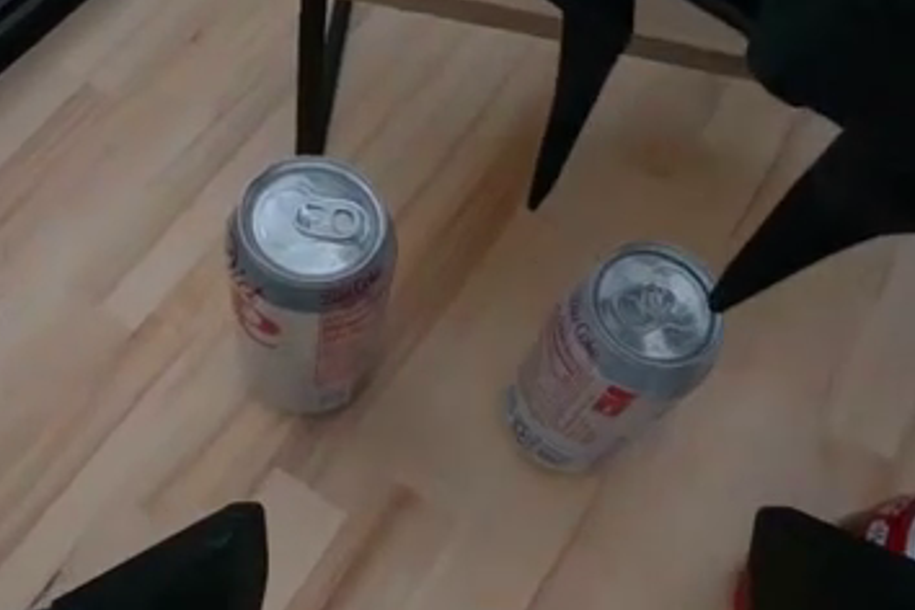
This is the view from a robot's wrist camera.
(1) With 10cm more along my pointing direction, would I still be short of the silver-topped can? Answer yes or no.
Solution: Yes.
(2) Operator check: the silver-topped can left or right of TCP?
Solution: Right.
